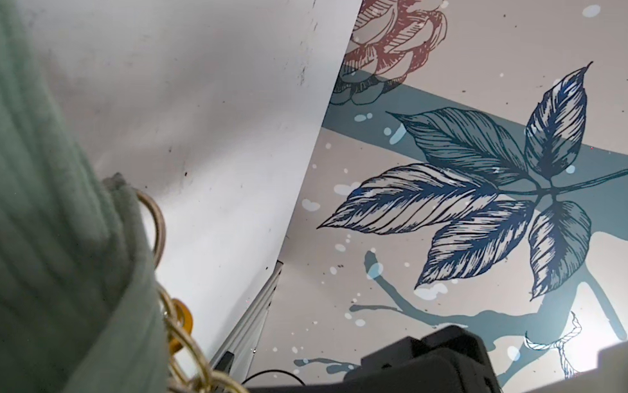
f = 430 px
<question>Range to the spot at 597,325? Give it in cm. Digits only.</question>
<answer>62.9</answer>
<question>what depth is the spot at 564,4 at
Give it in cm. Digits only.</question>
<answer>55.4</answer>
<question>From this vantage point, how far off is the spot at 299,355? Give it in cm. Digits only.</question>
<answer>74.0</answer>
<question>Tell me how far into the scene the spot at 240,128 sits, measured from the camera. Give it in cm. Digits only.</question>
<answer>26.0</answer>
